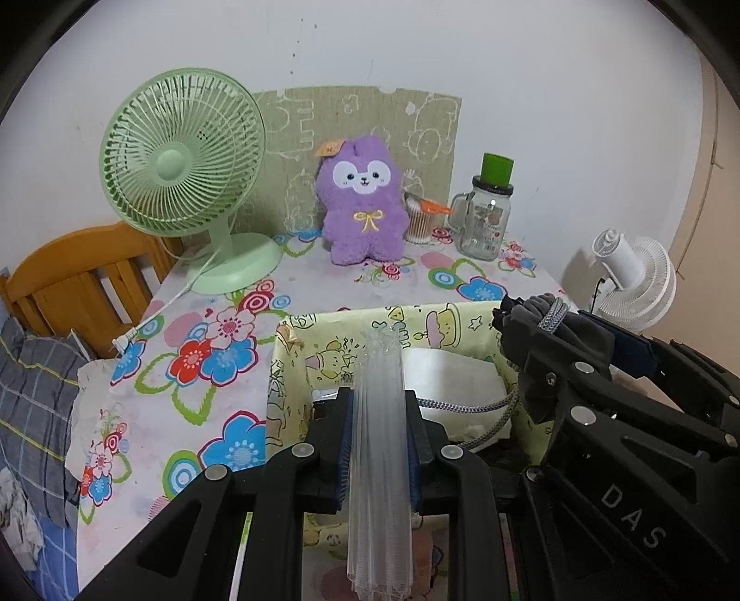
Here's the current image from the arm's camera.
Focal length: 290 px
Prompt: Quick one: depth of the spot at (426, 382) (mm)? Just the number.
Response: 205

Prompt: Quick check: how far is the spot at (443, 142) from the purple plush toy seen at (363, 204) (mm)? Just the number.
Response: 223

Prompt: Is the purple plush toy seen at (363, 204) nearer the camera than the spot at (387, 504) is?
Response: Nope.

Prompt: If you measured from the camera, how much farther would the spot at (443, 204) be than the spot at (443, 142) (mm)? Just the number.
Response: 89

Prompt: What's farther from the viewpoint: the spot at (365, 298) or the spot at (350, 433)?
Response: spot at (365, 298)

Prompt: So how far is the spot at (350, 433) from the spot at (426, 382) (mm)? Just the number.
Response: 121

